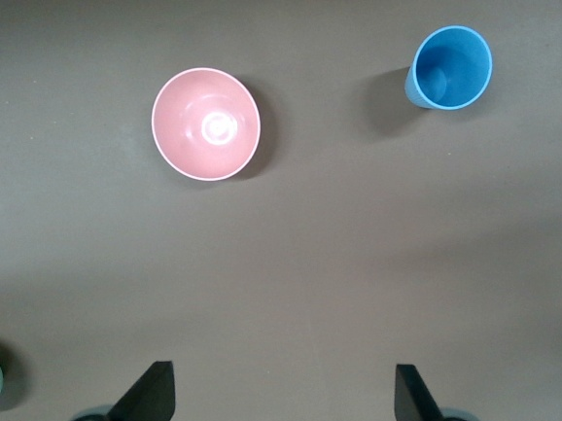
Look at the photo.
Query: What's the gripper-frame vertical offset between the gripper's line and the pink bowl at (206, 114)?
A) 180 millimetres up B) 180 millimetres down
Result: A
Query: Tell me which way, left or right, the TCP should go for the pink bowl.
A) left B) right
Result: A
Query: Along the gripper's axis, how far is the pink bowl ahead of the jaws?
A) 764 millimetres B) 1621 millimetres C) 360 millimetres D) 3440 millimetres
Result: C
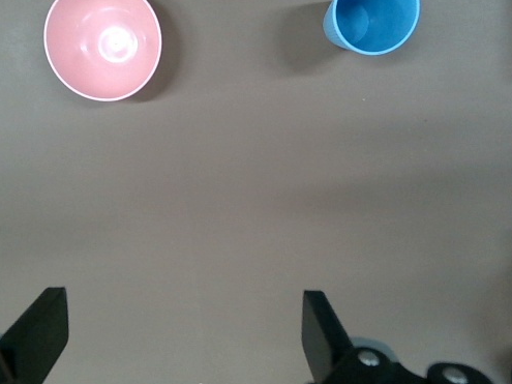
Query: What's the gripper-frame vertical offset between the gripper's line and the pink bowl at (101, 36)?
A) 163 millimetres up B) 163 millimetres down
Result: A
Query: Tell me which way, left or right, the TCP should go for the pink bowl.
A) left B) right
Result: A
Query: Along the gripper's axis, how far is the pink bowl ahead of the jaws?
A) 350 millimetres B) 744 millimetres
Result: A
